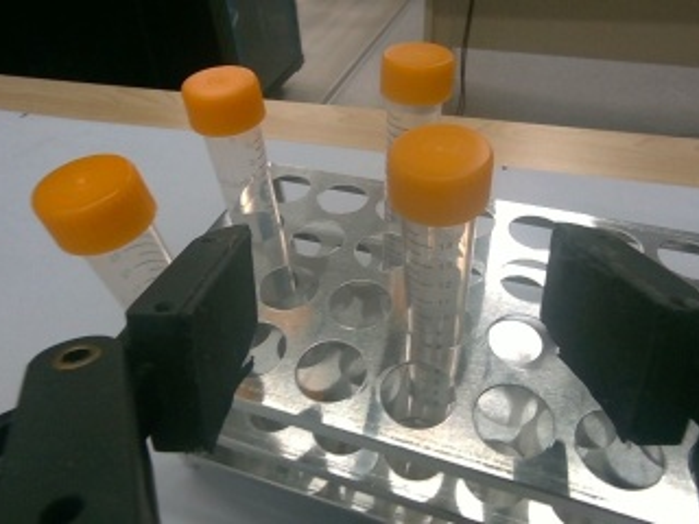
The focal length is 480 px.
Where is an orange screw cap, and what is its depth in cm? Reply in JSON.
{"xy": [221, 92], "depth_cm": 12.3}
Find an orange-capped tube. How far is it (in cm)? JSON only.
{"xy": [440, 158], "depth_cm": 9.1}
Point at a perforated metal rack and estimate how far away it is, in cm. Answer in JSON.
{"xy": [488, 446], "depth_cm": 10.8}
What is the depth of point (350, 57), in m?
2.24
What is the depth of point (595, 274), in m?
0.09
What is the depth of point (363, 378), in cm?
12.2
